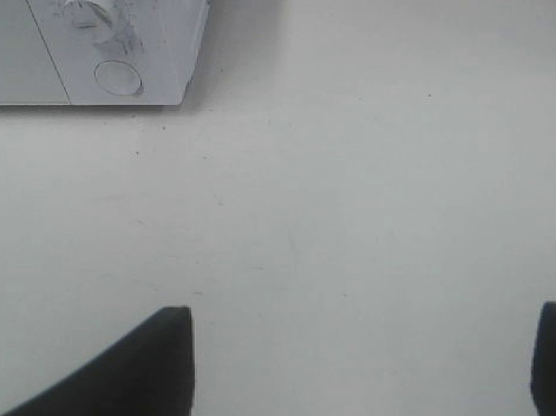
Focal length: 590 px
In this photo, is the round button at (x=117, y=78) on the right or the left side of the gripper? Answer: left
which direction should the gripper slide sideways so it gets farther from the microwave at (x=96, y=15)? Answer: right
To drag the round button across to the microwave at (x=96, y=15), does it go up or down in the image? Answer: up
